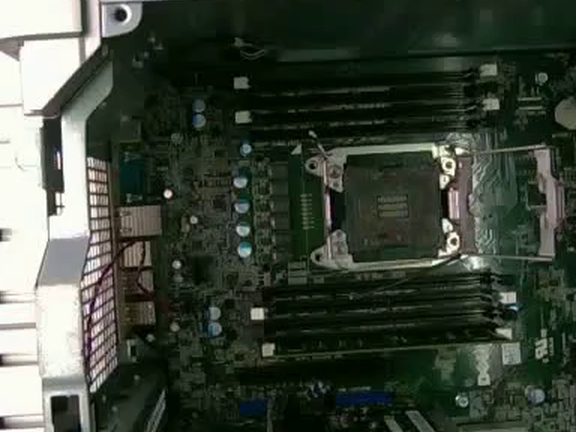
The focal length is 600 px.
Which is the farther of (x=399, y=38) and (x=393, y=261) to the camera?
(x=393, y=261)

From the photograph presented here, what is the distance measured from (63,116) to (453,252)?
0.244 m

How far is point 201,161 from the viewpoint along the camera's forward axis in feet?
1.179

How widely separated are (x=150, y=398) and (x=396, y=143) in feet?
0.668

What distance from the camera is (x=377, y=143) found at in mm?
365

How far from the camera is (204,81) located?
35.8cm

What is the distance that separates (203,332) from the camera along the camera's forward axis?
36.1 centimetres

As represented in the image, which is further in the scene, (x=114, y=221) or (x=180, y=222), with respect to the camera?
(x=180, y=222)

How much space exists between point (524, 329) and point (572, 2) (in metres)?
0.203

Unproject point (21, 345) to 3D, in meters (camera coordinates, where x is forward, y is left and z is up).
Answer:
(0.374, 0.169, -0.083)

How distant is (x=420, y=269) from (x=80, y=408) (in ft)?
0.733

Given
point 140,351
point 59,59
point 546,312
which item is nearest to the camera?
point 59,59

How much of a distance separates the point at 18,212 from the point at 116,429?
0.178 m

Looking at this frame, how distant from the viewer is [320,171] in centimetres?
36.3

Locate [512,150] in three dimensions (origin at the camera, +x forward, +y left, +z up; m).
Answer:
(0.371, -0.138, 0.041)

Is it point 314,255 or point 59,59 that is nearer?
point 59,59

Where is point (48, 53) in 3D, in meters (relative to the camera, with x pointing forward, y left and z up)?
(0.208, 0.087, 0.059)

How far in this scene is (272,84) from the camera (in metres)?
0.359

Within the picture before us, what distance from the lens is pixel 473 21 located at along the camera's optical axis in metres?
0.286

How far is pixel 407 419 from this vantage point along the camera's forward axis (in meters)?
0.331

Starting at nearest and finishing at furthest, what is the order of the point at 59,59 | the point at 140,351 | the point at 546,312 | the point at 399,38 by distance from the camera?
the point at 59,59, the point at 399,38, the point at 140,351, the point at 546,312

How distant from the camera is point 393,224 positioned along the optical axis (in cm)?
36.5

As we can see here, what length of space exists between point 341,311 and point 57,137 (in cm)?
20.5
